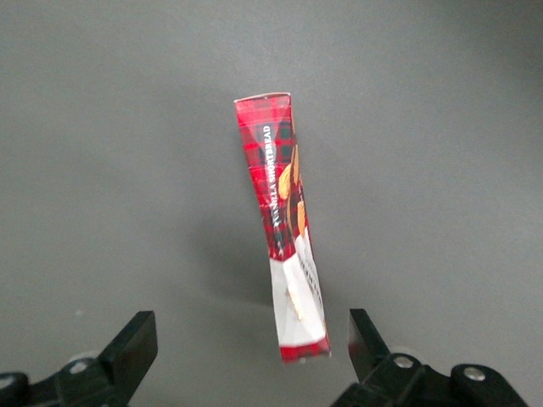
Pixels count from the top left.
1. I wonder if point (357, 36) is further away from the camera than point (276, 239).
yes
2. Estimate, in the real 3D scene, the distance from point (528, 295) to point (66, 199).
516 mm
3. How far away does point (495, 54) sit from the point where this was shot?
328 mm
4. How far off is point (66, 199) from whoever took this picture?
354 mm
5. Does point (86, 317) fall at a range of less than 200 mm from the camera?
no
6. Is point (528, 295) out past 200 mm from the camera?
yes
7. In this picture, how far from the camera is point (420, 137)?
339 mm
